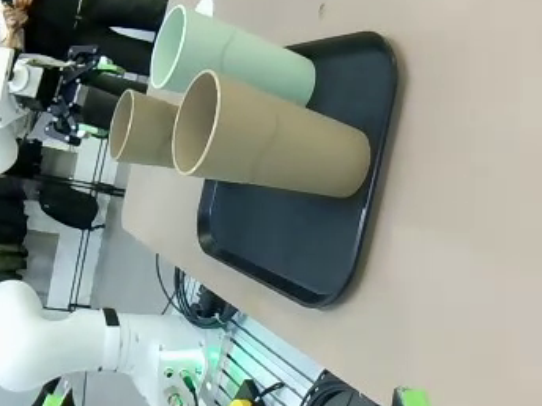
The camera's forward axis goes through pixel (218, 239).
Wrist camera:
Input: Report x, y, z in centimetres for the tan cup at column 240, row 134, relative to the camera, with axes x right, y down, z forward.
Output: [1.5, -8.5, 42.2]
